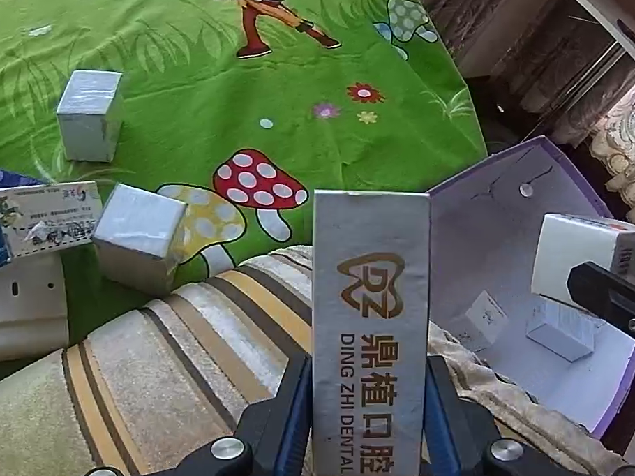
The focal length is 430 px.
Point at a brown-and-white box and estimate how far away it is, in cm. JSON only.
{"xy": [369, 239], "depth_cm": 10.3}
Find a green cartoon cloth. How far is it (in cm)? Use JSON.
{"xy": [264, 31], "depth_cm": 36.1}
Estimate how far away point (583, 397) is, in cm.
37.6
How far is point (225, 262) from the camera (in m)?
0.24
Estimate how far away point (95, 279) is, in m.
0.20
